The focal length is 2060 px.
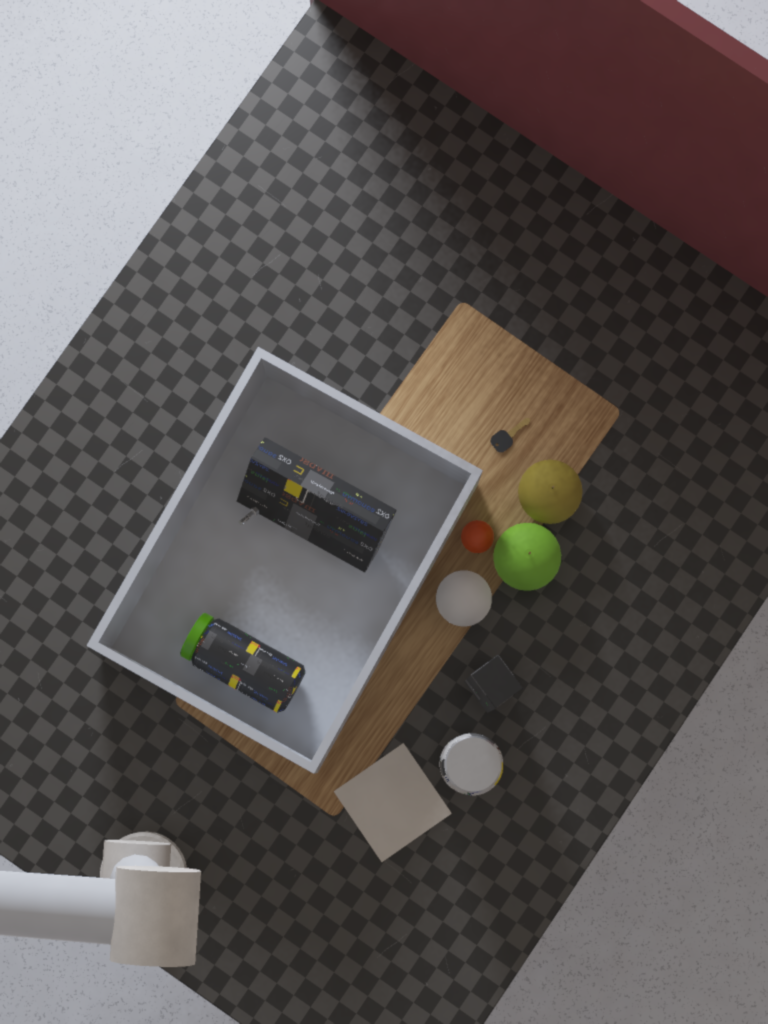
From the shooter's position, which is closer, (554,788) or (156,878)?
(156,878)

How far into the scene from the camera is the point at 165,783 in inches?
97.32

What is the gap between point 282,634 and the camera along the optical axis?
97.98 inches

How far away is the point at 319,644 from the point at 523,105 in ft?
2.267

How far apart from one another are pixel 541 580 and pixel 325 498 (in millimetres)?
275

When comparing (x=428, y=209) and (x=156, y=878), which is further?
(x=428, y=209)

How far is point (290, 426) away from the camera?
251.9 centimetres

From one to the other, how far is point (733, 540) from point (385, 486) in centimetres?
42.8

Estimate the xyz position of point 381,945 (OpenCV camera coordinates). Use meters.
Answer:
(-0.003, 0.515, 2.449)

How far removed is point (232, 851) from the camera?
2.462 m

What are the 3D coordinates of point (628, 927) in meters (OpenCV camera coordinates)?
(0.386, 0.655, 3.250)

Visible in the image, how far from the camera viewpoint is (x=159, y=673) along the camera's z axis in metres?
2.483

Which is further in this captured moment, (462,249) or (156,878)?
(462,249)

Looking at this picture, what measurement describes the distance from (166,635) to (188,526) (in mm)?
135

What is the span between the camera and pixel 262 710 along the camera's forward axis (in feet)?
8.129

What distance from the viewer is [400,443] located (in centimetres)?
246.6

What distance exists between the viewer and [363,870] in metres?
2.459
